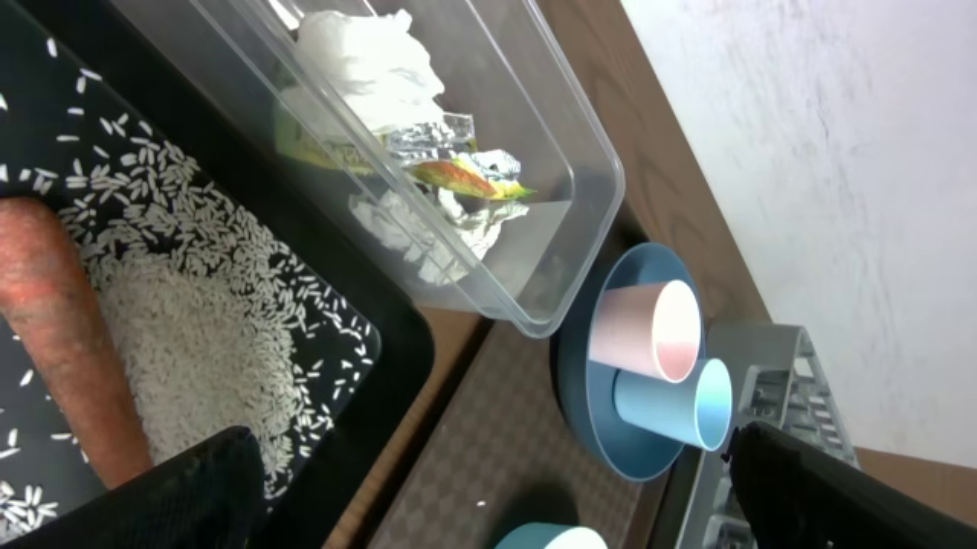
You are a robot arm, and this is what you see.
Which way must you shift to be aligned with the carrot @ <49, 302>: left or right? left
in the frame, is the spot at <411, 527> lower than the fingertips yes
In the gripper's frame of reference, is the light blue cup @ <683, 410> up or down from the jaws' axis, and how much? 20.0 centimetres down
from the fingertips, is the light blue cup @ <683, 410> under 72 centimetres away yes
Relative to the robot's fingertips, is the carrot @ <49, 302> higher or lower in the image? higher
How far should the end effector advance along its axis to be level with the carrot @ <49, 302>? 8.1 centimetres
